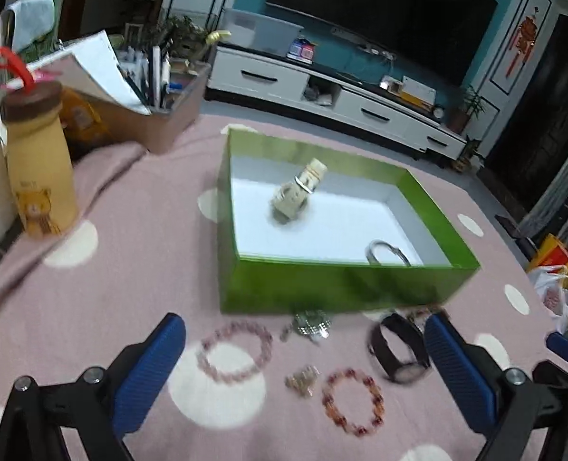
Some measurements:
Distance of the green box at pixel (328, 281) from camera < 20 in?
Yep.
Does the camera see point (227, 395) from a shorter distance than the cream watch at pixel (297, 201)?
Yep.
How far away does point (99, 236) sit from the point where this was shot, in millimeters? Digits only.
245
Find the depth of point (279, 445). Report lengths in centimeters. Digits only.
16.5
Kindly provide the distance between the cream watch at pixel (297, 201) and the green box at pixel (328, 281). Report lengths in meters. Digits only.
0.124
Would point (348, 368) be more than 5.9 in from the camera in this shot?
Yep.
